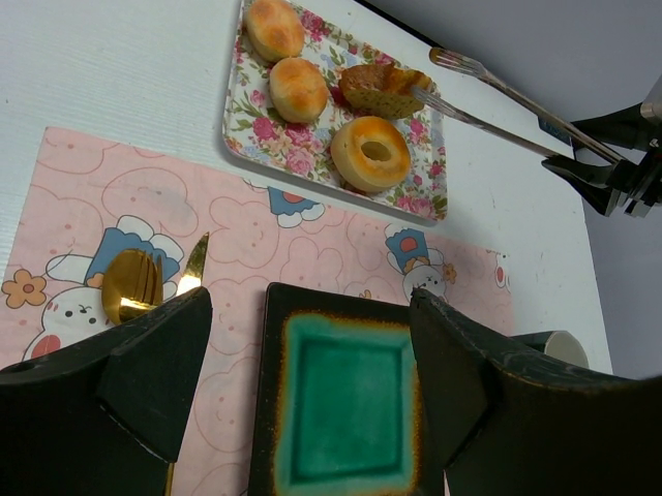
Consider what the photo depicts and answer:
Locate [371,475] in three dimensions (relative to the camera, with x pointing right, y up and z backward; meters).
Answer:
(0.045, -0.207, -0.372)

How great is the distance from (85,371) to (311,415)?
310 millimetres

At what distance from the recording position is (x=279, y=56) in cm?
41.3

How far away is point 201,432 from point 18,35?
340 mm

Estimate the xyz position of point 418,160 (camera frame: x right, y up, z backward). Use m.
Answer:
(0.123, 0.118, -0.524)

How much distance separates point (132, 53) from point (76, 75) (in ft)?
0.18

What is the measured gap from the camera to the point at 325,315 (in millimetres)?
377

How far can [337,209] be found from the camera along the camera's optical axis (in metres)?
0.44

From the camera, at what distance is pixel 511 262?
58.7 cm

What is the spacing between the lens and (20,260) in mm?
279

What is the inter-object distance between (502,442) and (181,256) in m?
0.31

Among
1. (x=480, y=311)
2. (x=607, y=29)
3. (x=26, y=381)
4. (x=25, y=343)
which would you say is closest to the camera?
(x=26, y=381)

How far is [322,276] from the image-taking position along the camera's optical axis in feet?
1.33

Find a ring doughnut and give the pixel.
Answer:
[373, 153]

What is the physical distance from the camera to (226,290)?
0.35 meters

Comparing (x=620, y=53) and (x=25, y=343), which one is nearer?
(x=25, y=343)

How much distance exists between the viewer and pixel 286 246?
39.3 centimetres

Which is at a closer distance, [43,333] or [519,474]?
[519,474]
